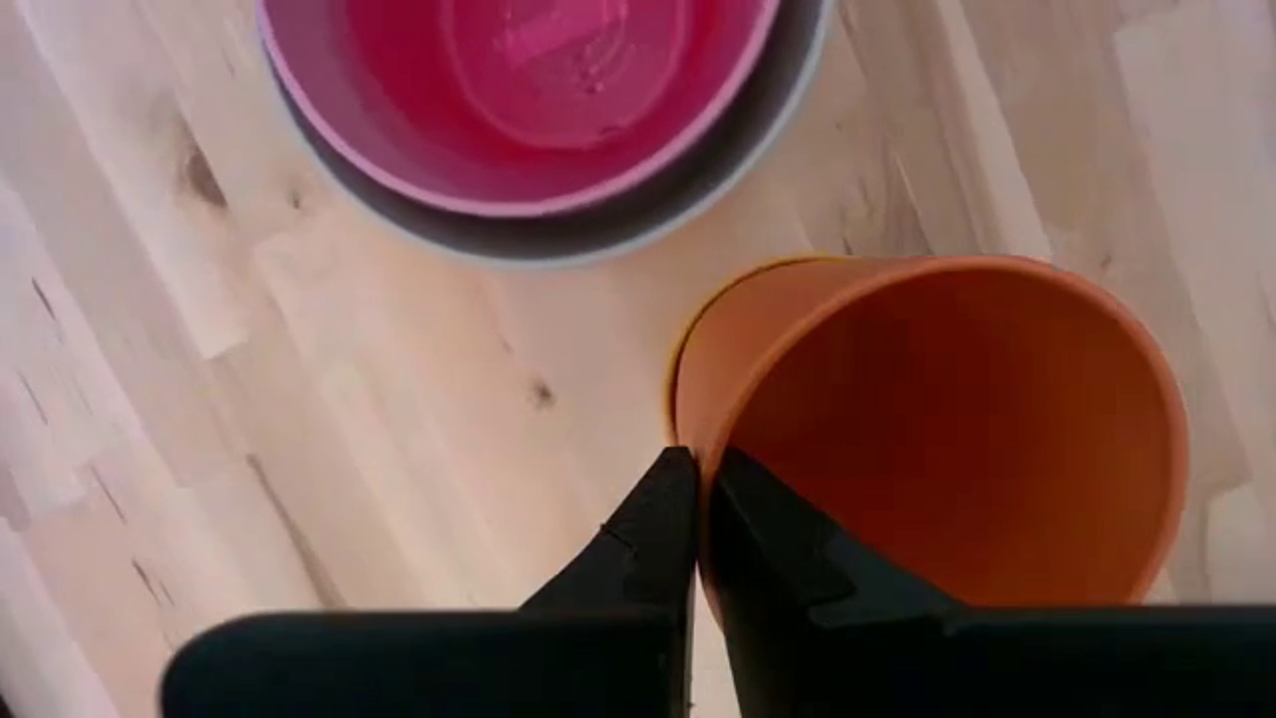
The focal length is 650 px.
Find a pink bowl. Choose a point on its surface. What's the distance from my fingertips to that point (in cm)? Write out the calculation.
Where the fingertips would meet: pixel (703, 478), depth ≈ 11.0 cm
Pink bowl: pixel (507, 106), depth ≈ 23.7 cm
Ahead = object depth − fingertip depth = 23.7 − 11.0 = 12.7 cm
Right of the fingertips ≈ -6.0 cm
Down from the fingertips ≈ -11.4 cm
Straight-line distance = √(ahead² + right² + down²) = √(12.7² + (-6.0)² + (-11.4)²) = 18.1 cm
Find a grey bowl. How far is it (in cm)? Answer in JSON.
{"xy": [547, 242], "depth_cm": 18.6}
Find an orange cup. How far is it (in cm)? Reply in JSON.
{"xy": [946, 389], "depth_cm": 14.7}
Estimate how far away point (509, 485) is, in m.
0.29
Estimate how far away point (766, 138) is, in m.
0.18
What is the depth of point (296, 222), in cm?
27.8
